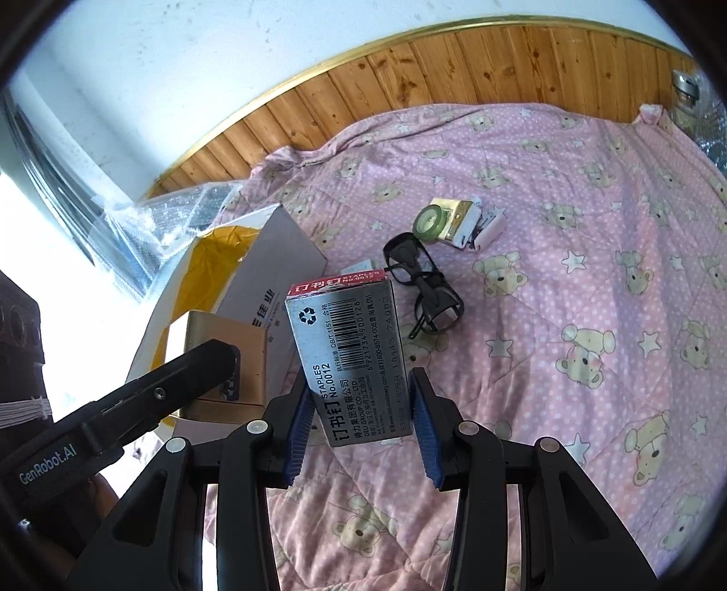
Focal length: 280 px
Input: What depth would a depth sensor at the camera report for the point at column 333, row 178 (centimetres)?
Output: 52.7 cm
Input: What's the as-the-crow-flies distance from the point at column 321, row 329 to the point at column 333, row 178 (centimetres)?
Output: 50.3 cm
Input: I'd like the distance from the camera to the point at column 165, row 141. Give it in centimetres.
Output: 66.3 cm
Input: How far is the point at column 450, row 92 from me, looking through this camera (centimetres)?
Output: 42.7 cm
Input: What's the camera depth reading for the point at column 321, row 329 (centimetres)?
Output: 9.7 cm
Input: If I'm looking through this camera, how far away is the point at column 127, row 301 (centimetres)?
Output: 88.4 cm
